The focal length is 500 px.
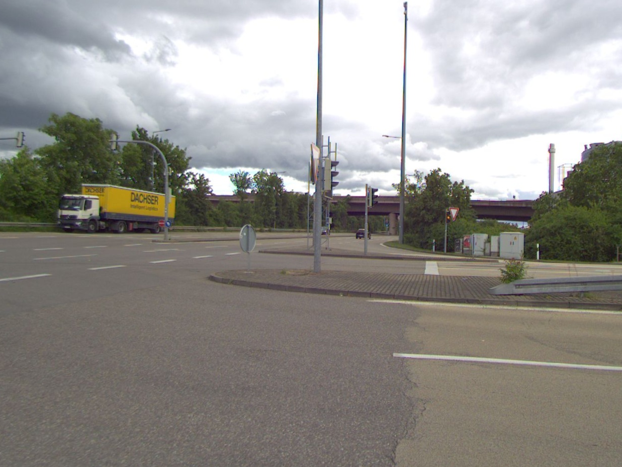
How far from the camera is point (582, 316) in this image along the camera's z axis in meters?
8.06

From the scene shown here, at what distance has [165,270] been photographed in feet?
42.1

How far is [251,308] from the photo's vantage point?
25.9 ft

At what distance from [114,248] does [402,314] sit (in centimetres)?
1452

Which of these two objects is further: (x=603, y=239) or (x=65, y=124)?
(x=65, y=124)

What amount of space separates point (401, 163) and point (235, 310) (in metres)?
47.2

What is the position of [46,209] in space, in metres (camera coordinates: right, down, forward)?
(-22.37, -1.98, 42.89)

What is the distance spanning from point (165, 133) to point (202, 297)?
54267mm

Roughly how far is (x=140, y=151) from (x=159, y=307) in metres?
51.6

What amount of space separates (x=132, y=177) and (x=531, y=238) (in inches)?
1641

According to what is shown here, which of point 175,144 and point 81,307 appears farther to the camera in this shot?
point 175,144

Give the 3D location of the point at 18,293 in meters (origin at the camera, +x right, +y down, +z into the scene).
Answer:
(-5.07, 0.99, 8.80)

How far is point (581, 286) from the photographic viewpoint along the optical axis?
34.0ft

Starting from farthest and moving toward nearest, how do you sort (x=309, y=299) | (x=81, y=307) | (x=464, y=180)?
1. (x=464, y=180)
2. (x=309, y=299)
3. (x=81, y=307)

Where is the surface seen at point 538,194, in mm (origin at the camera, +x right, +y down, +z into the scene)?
(29128, -4766, 62102)

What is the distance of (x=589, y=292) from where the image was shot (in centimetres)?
1017

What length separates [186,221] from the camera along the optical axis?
63977mm

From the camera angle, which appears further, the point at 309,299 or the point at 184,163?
the point at 184,163

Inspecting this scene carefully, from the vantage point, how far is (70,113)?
146ft

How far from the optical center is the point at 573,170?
193ft

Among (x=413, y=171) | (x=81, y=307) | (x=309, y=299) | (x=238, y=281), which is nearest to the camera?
(x=81, y=307)

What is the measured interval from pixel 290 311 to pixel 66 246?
14.6 m

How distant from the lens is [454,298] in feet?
31.7
